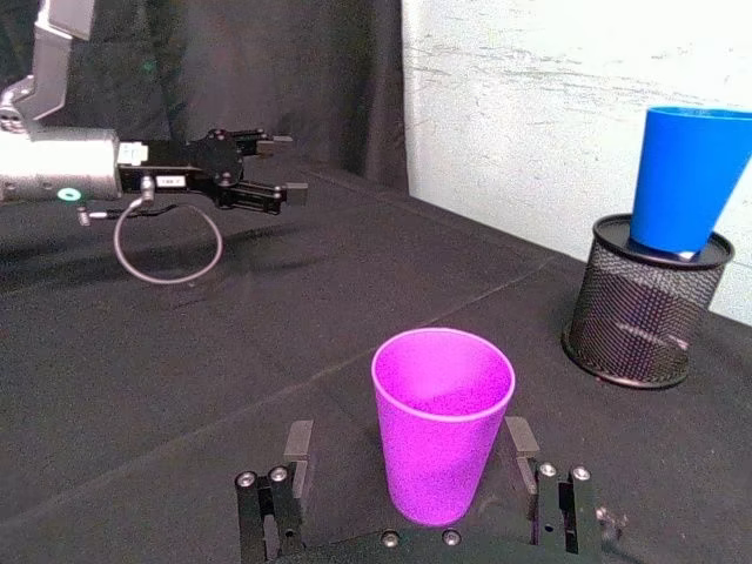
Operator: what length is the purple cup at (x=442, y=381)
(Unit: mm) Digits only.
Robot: 93
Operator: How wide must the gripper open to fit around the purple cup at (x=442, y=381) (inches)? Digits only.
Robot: 2.1
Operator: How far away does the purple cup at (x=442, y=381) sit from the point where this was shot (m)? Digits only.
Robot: 0.243
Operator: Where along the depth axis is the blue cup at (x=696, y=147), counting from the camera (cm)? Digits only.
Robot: 25.6
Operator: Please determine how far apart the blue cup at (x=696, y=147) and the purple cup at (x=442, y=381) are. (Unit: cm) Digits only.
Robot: 19.3
